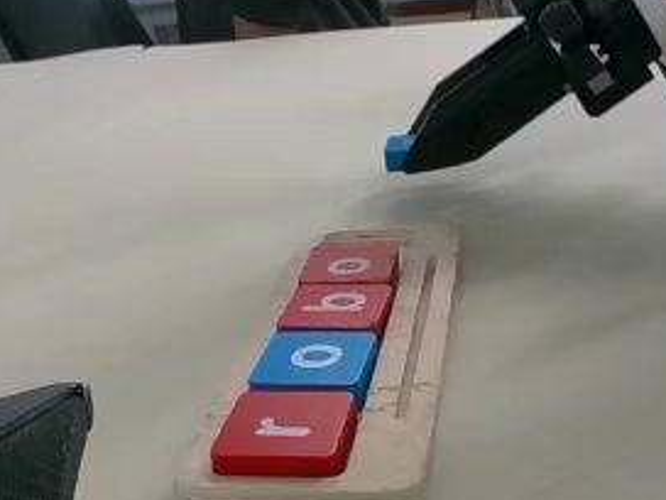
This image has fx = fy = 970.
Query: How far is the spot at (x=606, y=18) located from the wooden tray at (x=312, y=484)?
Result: ~21.0 centimeters
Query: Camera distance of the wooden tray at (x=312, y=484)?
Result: ~20.8 centimeters
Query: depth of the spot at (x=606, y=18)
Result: ~34.1 centimeters
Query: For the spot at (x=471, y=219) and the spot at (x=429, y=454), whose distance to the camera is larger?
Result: the spot at (x=471, y=219)
